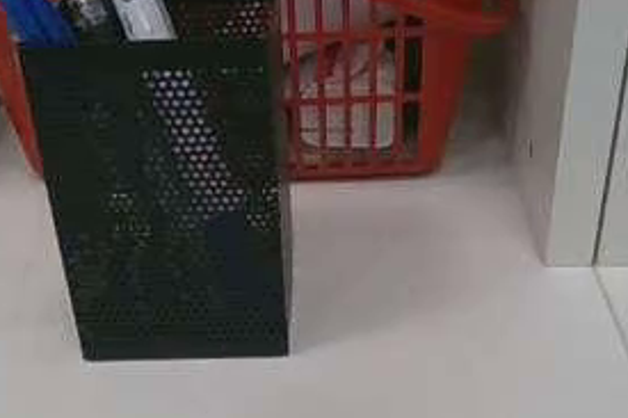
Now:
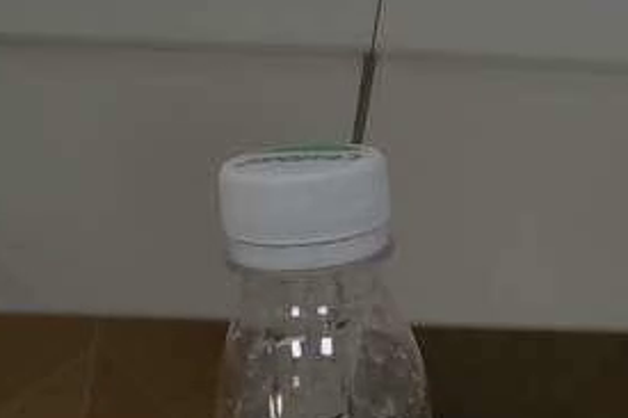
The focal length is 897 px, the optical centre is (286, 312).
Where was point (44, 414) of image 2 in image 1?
out of view
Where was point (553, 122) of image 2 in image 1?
out of view
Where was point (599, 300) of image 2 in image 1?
out of view
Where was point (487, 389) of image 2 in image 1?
out of view
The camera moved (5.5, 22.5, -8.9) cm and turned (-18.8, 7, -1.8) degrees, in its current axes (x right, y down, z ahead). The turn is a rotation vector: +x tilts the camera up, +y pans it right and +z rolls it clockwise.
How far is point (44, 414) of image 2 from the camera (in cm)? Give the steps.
Same point in image 1: out of view, so can't triangulate
Depth ≈ 98.7 cm
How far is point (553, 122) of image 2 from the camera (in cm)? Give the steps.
Same point in image 1: out of view, so can't triangulate
Depth ≈ 26.6 cm
